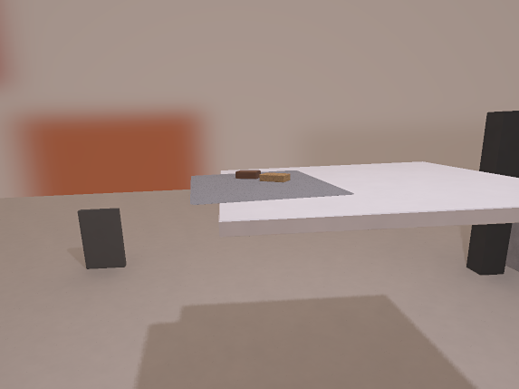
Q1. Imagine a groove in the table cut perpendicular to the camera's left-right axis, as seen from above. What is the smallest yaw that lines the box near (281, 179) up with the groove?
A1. 60 deg.

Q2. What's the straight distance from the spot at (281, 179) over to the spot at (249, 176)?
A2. 117 mm.

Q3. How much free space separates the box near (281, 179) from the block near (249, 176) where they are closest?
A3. 27 mm.

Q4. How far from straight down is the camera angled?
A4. 79 deg.

